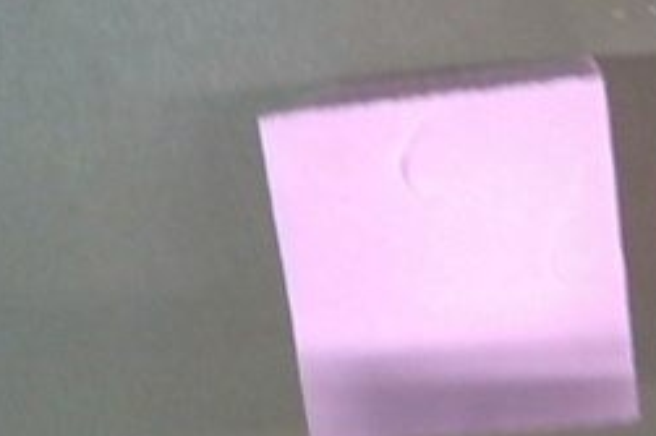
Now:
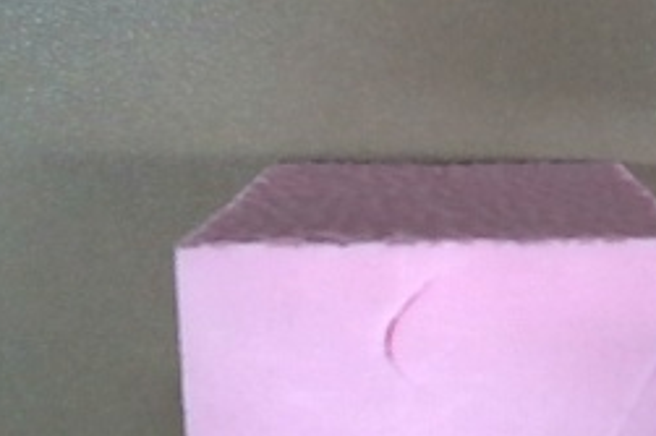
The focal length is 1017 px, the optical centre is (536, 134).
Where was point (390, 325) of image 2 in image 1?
[403, 155]
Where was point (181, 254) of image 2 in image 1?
[262, 123]
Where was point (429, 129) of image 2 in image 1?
[445, 47]
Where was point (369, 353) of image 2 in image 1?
[391, 176]
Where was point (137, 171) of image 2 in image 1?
[237, 102]
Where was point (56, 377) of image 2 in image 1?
[196, 261]
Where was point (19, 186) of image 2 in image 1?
[156, 123]
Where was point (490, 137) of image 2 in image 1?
[490, 48]
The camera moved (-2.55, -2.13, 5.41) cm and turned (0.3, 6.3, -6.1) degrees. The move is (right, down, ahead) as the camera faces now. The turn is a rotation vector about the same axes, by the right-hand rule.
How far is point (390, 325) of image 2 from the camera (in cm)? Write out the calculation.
Match in image 1: (403, 155)
Lens distortion: small
With the camera's turn undone = (403, 155) rotated by (-0.3, -6.3, 6.1) degrees = (286, 140)
Parallax in y = 140 − 325 = -185 px
Pixels from centre = 140 − 134 = 6 px
Depth = (focal length × move down − pixels from centre × move ahead) ÷ parallax = (1017 × (-2.13) − 6 × 5.41) ÷ (-185) = (-2166.21 − 32.46) ÷ (-185) = -2198.67 ÷ (-185) = 11.9 cm
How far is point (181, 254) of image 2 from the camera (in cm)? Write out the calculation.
Match in image 1: (262, 123)
Lens distortion: small
With the camera's turn undone = (262, 123) rotated by (-0.3, -6.3, 6.1) degrees = (141, 92)
Parallax in y = 92 − 254 = -162 px
Pixels from centre = 92 − 134 = -42 px
Depth = (focal length × move down − pixels from centre × move ahead) ÷ parallax = (1017 × (-2.13) − (-42) × 5.41) ÷ (-162) = (-2166.21 − (-227.22)) ÷ (-162) = -1938.99 ÷ (-162) = 12.0 cm
